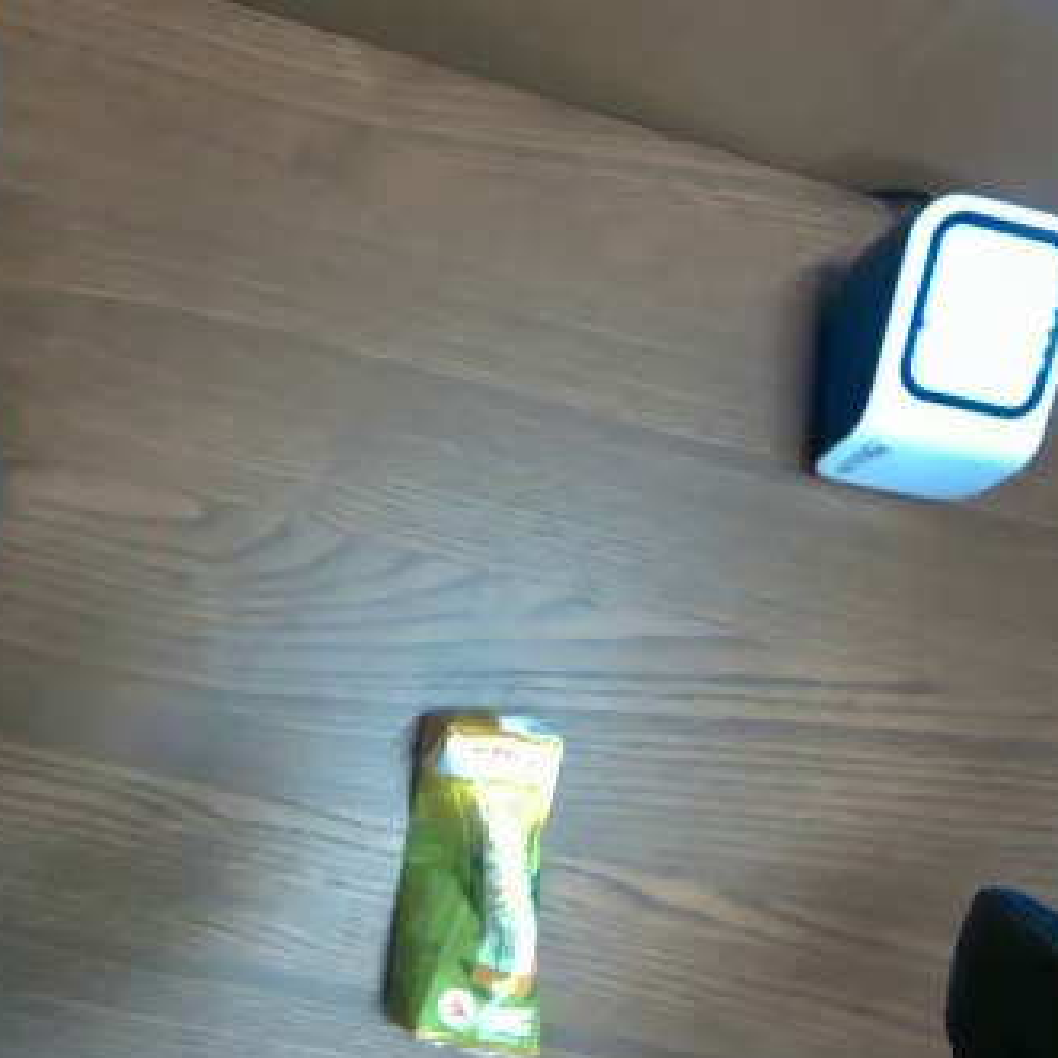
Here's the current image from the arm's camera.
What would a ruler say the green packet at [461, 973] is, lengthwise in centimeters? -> Best guess, 13.2 cm.
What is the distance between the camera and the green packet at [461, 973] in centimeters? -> Around 41.5 cm.
